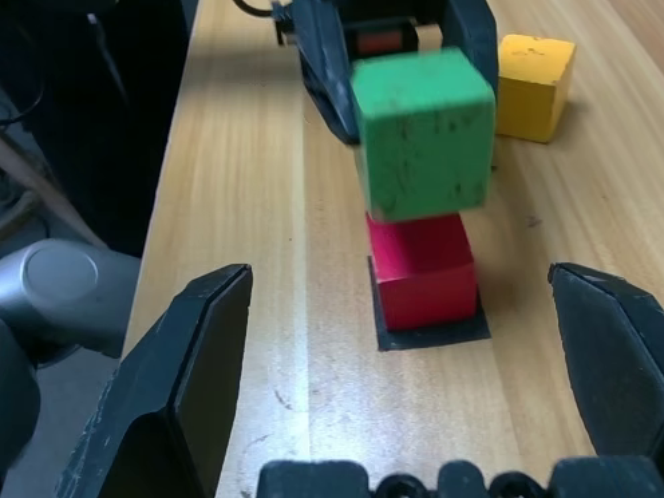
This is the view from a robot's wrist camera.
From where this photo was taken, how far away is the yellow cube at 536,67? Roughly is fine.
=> Roughly 0.27 meters
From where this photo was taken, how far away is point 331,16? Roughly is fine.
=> Roughly 0.19 meters
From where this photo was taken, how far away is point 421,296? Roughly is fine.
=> Roughly 0.21 meters
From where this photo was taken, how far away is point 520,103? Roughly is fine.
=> Roughly 0.28 meters
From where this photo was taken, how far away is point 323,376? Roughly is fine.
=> Roughly 0.23 meters
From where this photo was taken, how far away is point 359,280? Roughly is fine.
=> Roughly 0.25 meters
